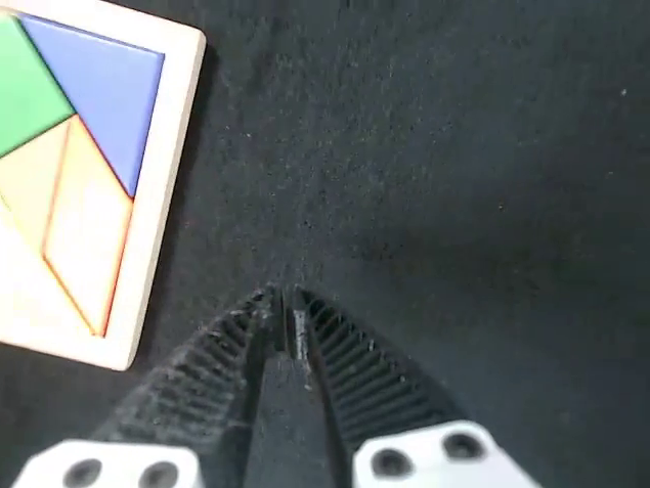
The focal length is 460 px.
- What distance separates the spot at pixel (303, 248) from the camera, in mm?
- 170 mm.
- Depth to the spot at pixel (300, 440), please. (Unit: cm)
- Roughly 18.0 cm.
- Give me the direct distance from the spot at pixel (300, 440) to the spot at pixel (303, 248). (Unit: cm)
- Somewhere around 7.5 cm.
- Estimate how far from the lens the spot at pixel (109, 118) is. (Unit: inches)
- Close to 5.9 in.
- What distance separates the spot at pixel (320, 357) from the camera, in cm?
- Estimated at 10.4 cm.
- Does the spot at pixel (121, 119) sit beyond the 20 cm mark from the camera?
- No
